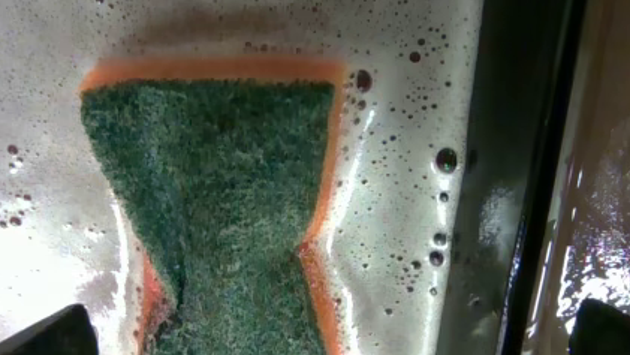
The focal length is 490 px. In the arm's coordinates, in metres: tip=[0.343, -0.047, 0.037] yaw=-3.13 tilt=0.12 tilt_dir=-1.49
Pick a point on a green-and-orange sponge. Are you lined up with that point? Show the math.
Green-and-orange sponge: at (231, 229)
Where the gripper would land: (334, 252)
Gap right in the picture ≈ -0.022 m
Gap up in the picture ≈ 0.014 m
Picture right, in the arm's axes = (cos(yaw), sin(yaw)) = (cos(-3.13), sin(-3.13)) = (-1.000, -0.012)
Picture up, in the arm's axes = (-sin(yaw), cos(yaw)) = (0.012, -1.000)
Move = gap right × picture right + gap up × picture up = -0.022 × (-1.000, -0.012) + 0.014 × (0.012, -1.000) = (0.022, -0.014) m
New position = tip + move = (0.343, -0.047) + (0.022, -0.014) = (0.365, -0.061) m
Length of the move = √(0.022² + (-0.014)²) = 0.026 m
Lined up (within 0.02 m)? 0.026 ≥ 0.02, so no
